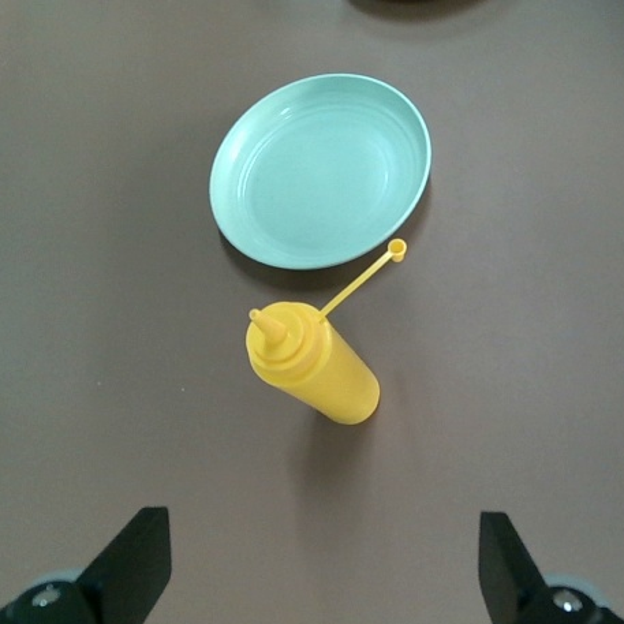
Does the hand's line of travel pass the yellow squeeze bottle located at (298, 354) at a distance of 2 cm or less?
no

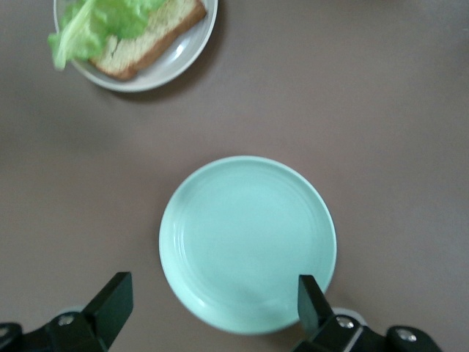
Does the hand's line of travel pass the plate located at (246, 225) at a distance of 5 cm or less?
yes

